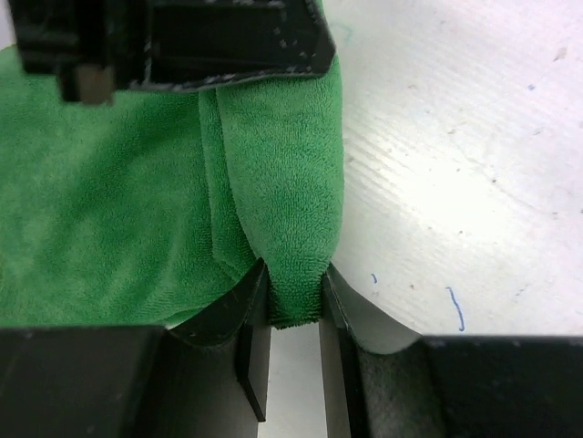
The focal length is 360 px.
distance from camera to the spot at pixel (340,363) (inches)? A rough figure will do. The spot at pixel (340,363) appears at a camera distance of 3 inches.
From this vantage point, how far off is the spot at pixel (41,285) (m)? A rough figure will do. The z-distance from the camera to the spot at pixel (41,285) is 0.19 meters.
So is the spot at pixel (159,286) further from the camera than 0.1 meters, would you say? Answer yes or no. yes
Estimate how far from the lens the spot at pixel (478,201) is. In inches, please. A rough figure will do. In camera coordinates, the spot at pixel (478,201) has a depth of 7 inches.
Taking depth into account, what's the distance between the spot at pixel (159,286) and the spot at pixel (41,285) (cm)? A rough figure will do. The 3D distance between the spot at pixel (159,286) and the spot at pixel (41,285) comes to 7 centimeters.
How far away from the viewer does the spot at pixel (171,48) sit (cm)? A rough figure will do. Along the camera's viewing axis, the spot at pixel (171,48) is 10 centimeters out.
